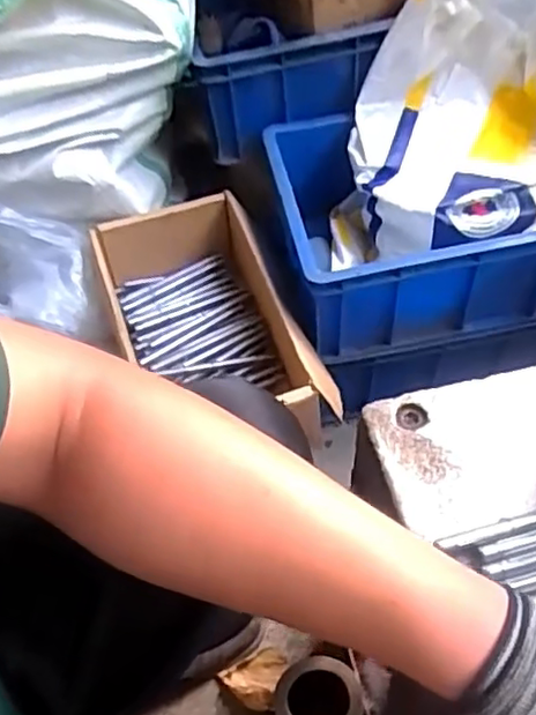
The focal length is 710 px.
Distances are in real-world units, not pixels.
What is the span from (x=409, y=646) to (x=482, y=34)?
817 mm

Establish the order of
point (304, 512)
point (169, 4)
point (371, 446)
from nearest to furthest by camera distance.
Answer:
1. point (304, 512)
2. point (371, 446)
3. point (169, 4)

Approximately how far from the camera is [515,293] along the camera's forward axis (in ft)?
2.914

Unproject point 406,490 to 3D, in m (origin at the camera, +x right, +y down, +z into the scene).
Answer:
(0.091, 0.089, 0.460)

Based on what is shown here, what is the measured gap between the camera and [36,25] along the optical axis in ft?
2.865

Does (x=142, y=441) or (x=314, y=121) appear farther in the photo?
(x=314, y=121)

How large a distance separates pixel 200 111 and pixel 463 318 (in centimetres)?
49.5

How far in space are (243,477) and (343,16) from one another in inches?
28.79

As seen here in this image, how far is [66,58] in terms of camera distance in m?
0.868

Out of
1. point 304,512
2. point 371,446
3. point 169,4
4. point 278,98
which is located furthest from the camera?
point 278,98

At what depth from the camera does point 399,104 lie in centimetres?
97.6

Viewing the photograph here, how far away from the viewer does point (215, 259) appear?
1021 millimetres

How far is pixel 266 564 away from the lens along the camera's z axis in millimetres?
342

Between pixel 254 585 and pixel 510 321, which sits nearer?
pixel 254 585

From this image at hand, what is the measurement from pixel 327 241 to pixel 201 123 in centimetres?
28.6

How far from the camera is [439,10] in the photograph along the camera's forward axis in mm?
899

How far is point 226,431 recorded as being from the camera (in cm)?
36.1

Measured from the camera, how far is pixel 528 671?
29.0cm

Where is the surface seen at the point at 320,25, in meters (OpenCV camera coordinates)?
(0.062, -0.382, 0.925)

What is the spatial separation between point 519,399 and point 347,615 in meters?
0.240

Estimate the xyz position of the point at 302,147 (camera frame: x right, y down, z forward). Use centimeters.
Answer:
(4.4, -26.5, 99.1)

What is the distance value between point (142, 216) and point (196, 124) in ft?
0.676

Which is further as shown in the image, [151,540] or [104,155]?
[104,155]
